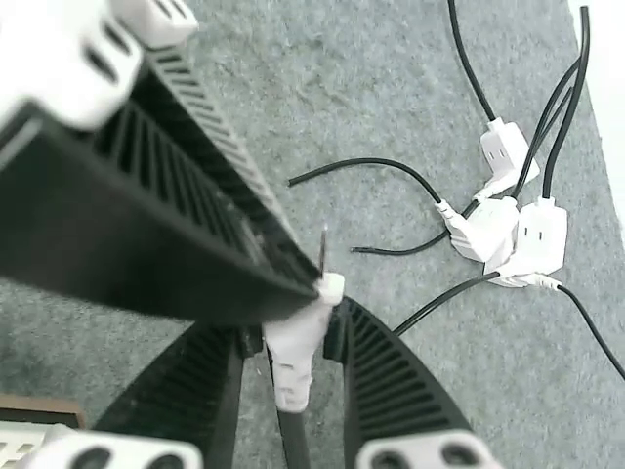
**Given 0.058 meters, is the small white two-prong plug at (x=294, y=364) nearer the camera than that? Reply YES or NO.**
NO.

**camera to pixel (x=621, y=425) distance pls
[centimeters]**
Approximately 42.8 centimeters.

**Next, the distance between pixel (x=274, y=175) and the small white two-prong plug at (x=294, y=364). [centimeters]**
The distance is about 18.9 centimeters.

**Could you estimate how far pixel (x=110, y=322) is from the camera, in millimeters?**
The depth is 248 millimeters.

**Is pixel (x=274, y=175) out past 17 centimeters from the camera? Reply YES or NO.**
YES.

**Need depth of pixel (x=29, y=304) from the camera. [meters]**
Close to 0.233 meters.

